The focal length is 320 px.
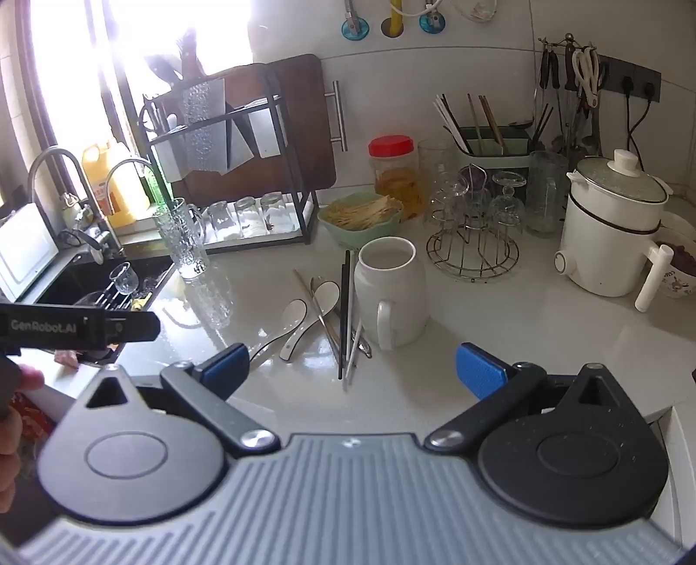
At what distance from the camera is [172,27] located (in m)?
0.508

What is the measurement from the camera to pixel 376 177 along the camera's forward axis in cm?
63.4

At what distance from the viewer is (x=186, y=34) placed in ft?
1.307

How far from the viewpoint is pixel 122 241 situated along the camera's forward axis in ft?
2.804

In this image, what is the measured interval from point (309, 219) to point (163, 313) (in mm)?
366

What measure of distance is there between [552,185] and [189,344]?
0.662 m

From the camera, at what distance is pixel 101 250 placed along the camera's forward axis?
77.4 centimetres

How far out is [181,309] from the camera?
0.538m

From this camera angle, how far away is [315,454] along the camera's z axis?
0.051 metres

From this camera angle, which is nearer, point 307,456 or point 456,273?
point 307,456

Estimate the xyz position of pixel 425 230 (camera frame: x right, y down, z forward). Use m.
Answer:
(0.142, -0.075, 0.624)

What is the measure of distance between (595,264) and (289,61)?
670 mm

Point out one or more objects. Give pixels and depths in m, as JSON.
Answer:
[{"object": "white pot", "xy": [609, 234], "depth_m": 0.341}, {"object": "green chopstick holder", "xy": [496, 147], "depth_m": 0.561}]

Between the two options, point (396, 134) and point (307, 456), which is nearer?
point (307, 456)

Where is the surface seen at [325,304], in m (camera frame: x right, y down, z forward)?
(-0.041, 0.054, 0.466)

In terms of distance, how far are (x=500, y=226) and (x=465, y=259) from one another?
3.52 inches

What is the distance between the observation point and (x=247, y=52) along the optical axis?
55.6 centimetres
